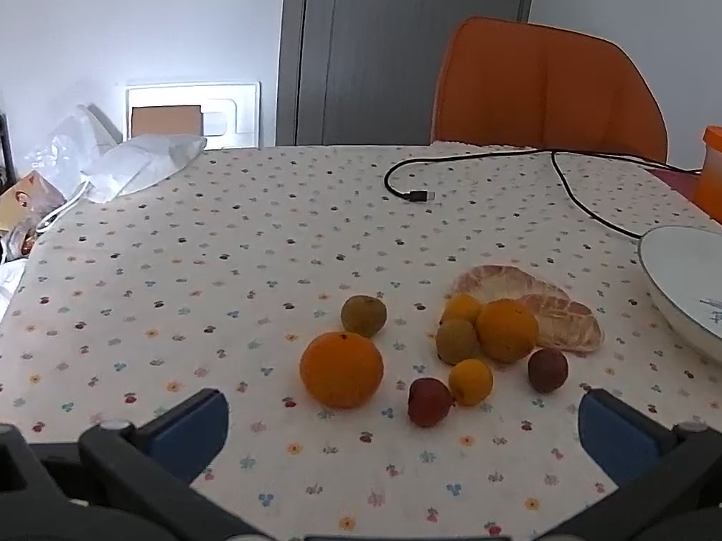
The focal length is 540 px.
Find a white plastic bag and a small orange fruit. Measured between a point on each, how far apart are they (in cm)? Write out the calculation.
White plastic bag: at (72, 148), depth ≈ 134.8 cm
Small orange fruit: at (342, 369), depth ≈ 26.6 cm
Gap in the image plane ≈ 105.2 cm
Depth gap = 134.8 - 26.6 = 108.2 cm
Distance = sqrt(gap in the image plane^2 + depth gap^2) = sqrt(105.2^2 + 108.2^2) = 150.9 cm
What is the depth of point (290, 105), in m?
1.736
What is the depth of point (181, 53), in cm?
153.6
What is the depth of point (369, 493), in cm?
23.2
